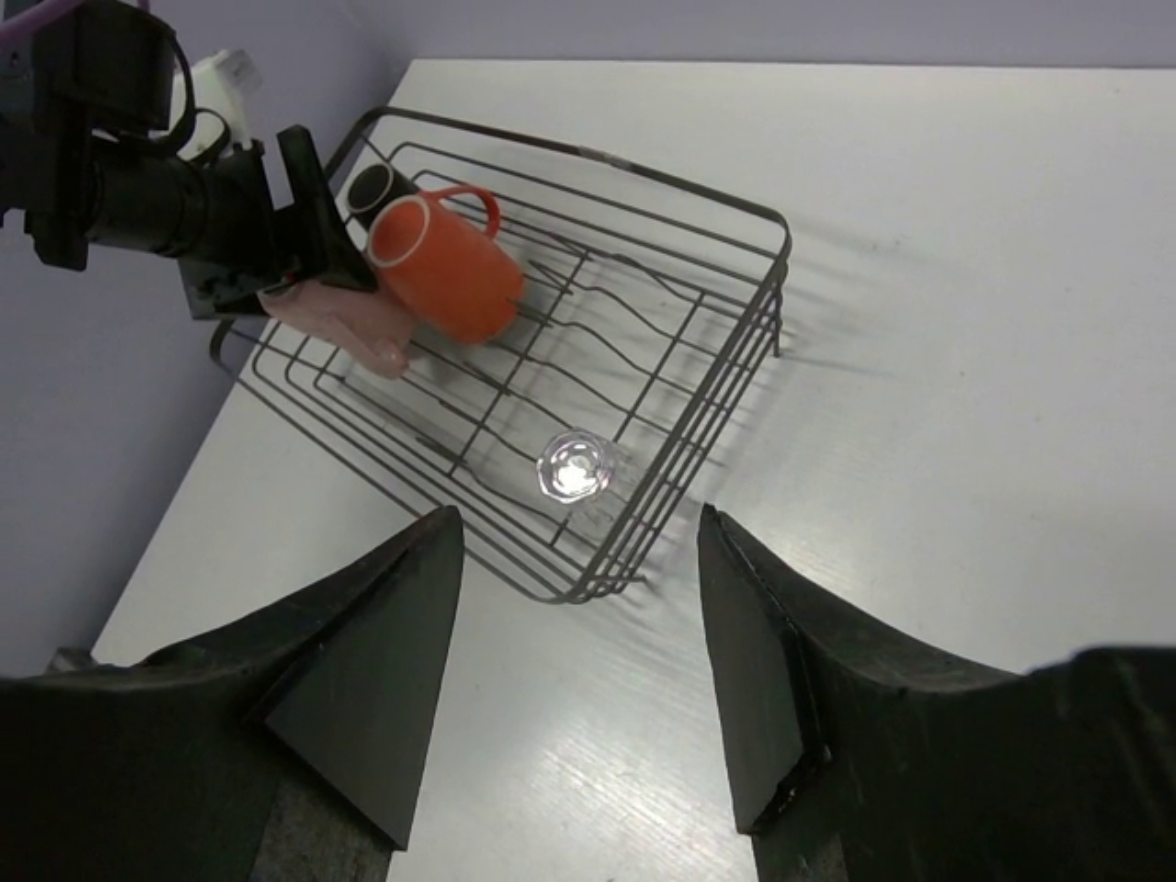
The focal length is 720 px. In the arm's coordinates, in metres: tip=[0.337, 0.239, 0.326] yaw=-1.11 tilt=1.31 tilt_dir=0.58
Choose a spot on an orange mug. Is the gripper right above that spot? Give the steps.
Orange mug: at (447, 267)
Going straight down, the gripper lands at: (833, 669)
Offset right in the image: about -0.214 m
Offset up in the image: about 0.269 m
Image right, in the arm's axes = (cos(yaw), sin(yaw)) = (cos(-1.11), sin(-1.11)) = (0.445, -0.896)
Image up, in the arm's axes = (-sin(yaw), cos(yaw)) = (0.896, 0.445)
Move = offset right * image right + offset up * image up = -0.214 * (0.445, -0.896) + 0.269 * (0.896, 0.445) = (0.146, 0.311) m
Target = tip + move = (0.337, 0.239) + (0.146, 0.311) = (0.483, 0.550) m
Length of the move = sqrt(0.146^2 + 0.311^2) = 0.344 m
Lined up (within 0.02 m)? 0.344 >= 0.02, so no
